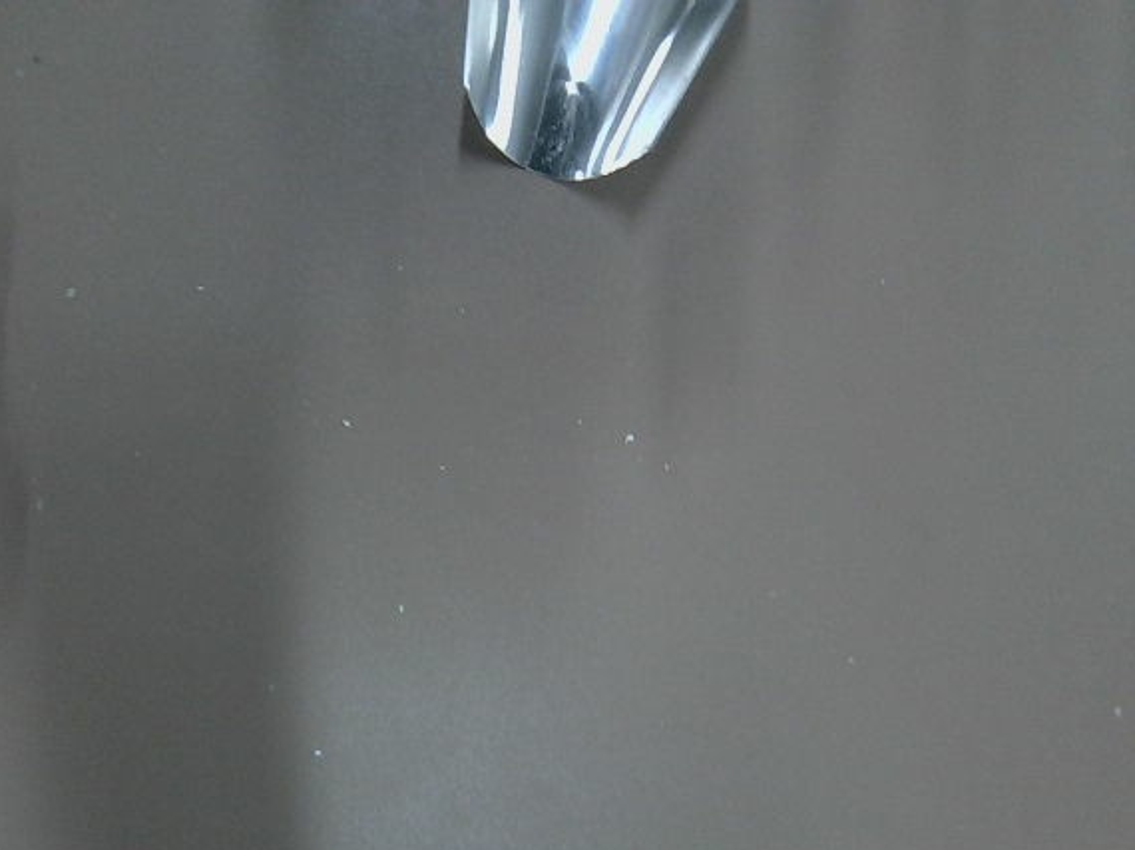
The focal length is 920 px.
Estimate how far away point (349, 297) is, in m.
0.328
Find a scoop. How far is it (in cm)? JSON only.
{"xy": [576, 84], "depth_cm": 31.7}
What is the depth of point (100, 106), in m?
0.316
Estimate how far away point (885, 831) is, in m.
0.358
